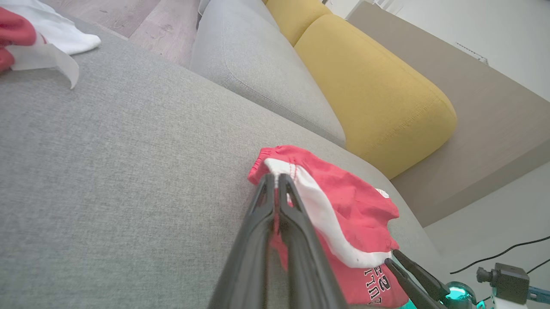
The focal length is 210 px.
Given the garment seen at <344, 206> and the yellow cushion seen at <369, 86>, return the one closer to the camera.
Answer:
Going with the garment.
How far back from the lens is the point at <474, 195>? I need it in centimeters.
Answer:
88.5 cm.
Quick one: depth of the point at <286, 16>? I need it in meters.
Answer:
It's about 1.761 m away.
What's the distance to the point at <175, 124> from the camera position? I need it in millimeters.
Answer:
229 mm.
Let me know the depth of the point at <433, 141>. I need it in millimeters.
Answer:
Maybe 816 mm.
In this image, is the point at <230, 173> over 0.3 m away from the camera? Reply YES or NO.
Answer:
NO.
